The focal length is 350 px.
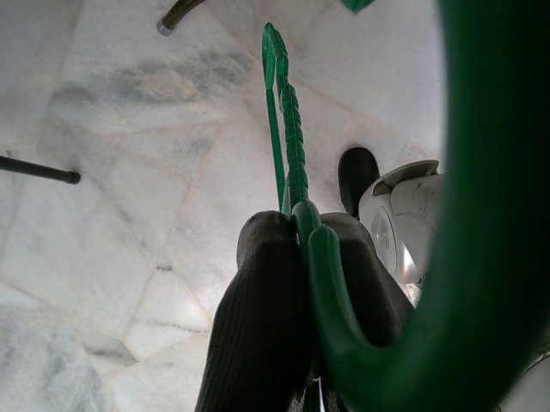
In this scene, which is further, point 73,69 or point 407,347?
point 73,69

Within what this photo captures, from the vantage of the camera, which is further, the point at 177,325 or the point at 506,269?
the point at 177,325

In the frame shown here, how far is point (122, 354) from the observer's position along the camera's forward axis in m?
0.747

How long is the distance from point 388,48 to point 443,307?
23.22 inches

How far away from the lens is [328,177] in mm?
618

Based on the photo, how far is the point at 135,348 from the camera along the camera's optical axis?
74.0 centimetres

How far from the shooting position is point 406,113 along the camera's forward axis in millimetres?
582

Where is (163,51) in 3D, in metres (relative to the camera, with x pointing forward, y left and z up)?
(0.617, 0.202, 0.272)

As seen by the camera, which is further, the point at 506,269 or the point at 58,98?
the point at 58,98

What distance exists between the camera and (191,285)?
2.275 feet

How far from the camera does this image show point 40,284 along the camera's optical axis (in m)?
0.743

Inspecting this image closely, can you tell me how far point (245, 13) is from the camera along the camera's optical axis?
58.5 centimetres

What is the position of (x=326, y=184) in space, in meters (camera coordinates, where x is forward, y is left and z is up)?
(0.621, -0.086, 0.035)

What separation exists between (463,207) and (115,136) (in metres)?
0.696

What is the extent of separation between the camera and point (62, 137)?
67.9 centimetres

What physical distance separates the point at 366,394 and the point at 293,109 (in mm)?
90

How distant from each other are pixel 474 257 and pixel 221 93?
0.604m

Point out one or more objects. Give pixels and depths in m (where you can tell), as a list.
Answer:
- marble floor (104, 129): 0.662 m
- green hanger (288, 146)
